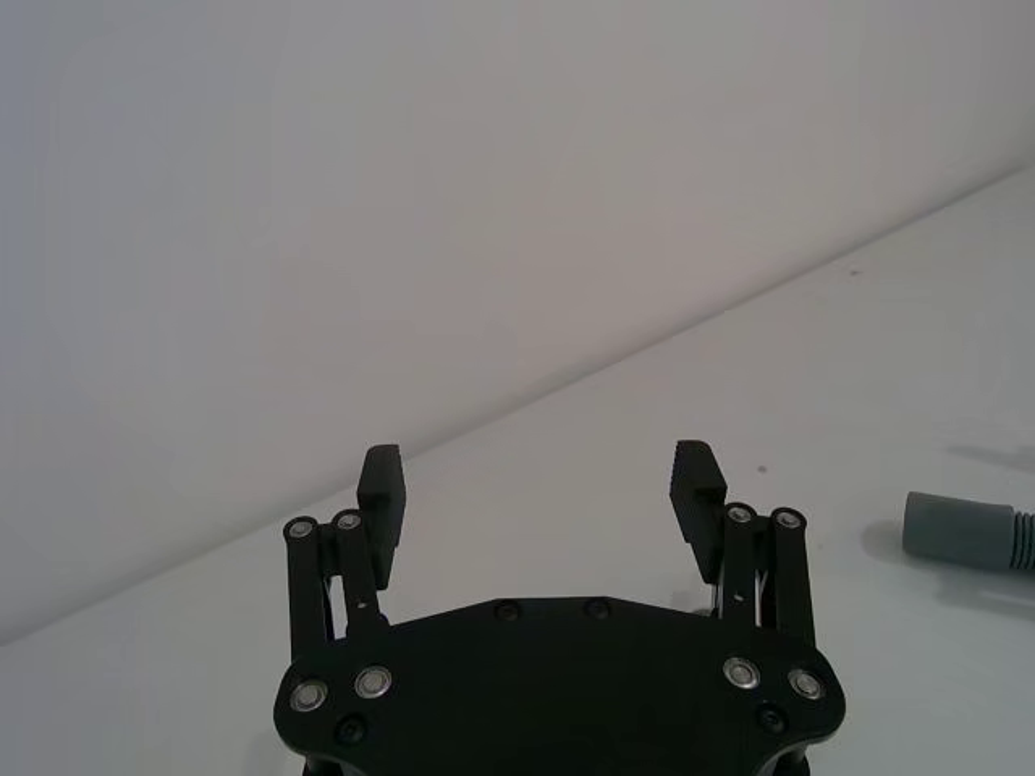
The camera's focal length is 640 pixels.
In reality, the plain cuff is 2.7 centimetres wide.
